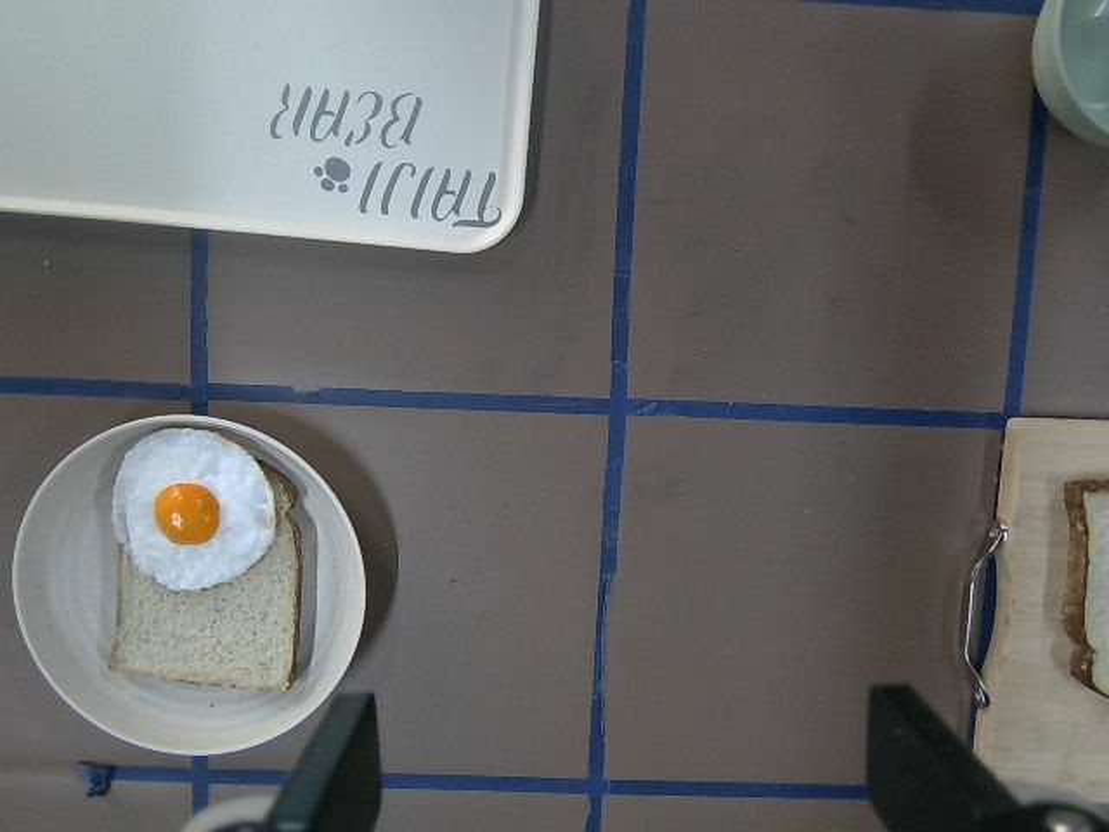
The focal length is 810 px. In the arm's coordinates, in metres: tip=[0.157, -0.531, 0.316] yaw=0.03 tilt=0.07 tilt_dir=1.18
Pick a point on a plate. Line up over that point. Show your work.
Plate: at (59, 588)
Going straight down, the gripper lands at: (566, 487)
Offset right in the picture ≈ -0.295 m
Offset up in the picture ≈ -0.049 m
Picture right, in the arm's axes = (cos(yaw), sin(yaw)) = (cos(0.03), sin(0.03)) = (1.000, 0.030)
Picture up, in the arm's axes = (-sin(yaw), cos(yaw)) = (-0.030, 1.000)
Move = offset right * picture right + offset up * picture up = -0.295 * (1.000, 0.030) + (-0.049) * (-0.030, 1.000) = (-0.294, -0.058) m
New position = tip + move = (0.157, -0.531) + (-0.294, -0.058) = (-0.137, -0.589) m
Distance to move = sqrt((-0.294)^2 + (-0.058)^2) = 0.300 m
Already lined up (within 0.02 m)? 0.300 >= 0.02, so no
